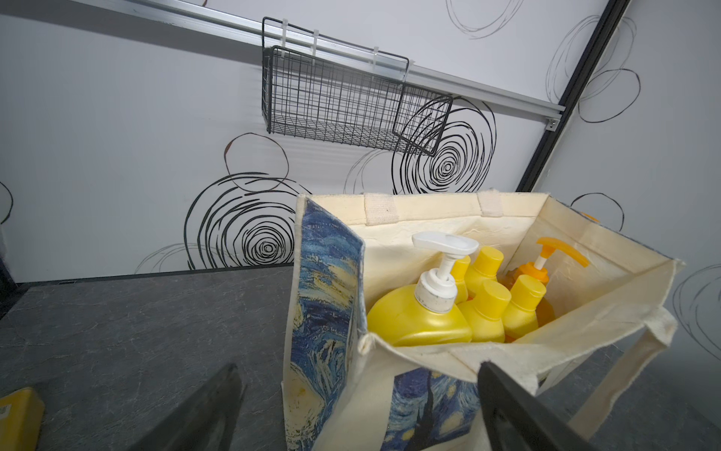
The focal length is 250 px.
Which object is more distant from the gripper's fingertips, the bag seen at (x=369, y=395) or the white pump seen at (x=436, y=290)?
the white pump

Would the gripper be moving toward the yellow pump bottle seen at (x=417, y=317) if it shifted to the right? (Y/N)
Y

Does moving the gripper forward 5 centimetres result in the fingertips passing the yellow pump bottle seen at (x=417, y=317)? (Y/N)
N

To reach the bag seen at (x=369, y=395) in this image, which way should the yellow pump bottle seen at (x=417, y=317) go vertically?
down

